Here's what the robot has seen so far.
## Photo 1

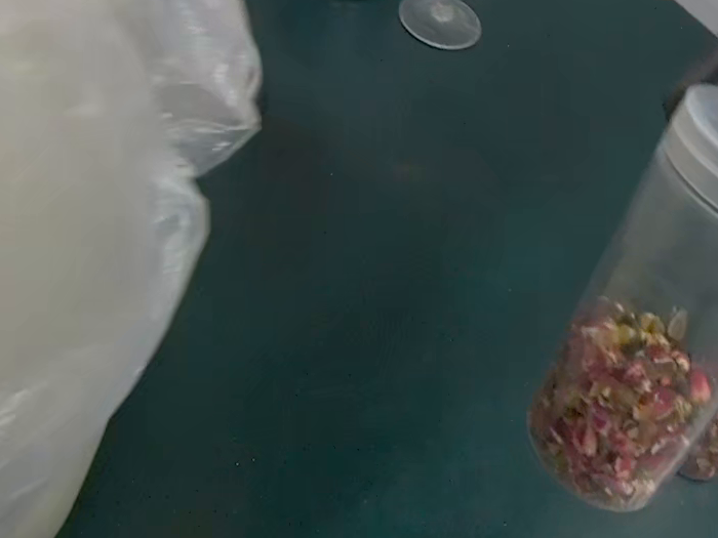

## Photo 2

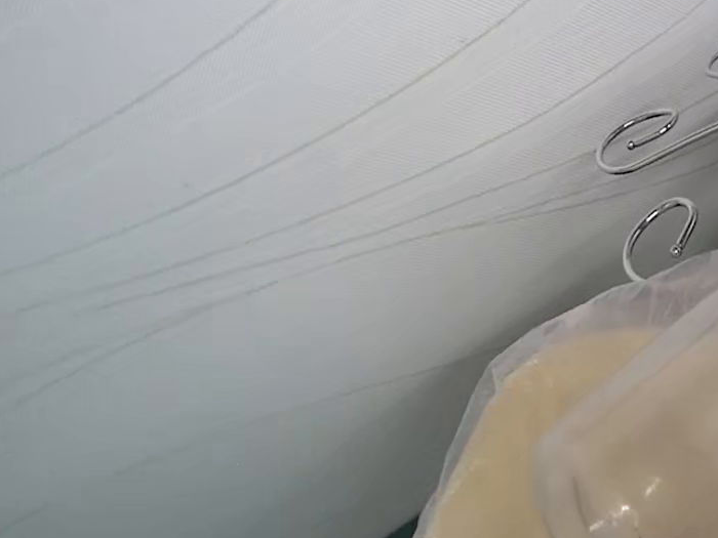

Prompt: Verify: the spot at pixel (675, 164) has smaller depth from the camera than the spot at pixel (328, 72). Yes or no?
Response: no

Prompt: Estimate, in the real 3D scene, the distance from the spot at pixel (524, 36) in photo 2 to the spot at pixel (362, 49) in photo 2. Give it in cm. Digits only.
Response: 11.4

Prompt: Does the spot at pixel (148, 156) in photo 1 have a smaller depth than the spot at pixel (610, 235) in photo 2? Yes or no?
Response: yes

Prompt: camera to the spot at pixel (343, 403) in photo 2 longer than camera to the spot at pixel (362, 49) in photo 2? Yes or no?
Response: yes

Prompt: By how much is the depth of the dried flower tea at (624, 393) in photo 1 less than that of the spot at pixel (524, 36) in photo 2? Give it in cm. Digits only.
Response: 28.7

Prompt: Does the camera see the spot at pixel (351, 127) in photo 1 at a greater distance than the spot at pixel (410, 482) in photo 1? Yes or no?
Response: yes

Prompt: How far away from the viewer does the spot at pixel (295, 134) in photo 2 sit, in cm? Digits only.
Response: 48.3

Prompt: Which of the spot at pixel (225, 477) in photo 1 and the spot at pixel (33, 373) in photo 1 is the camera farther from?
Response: spot at pixel (225, 477) in photo 1

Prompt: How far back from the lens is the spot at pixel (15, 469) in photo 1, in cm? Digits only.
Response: 18.0

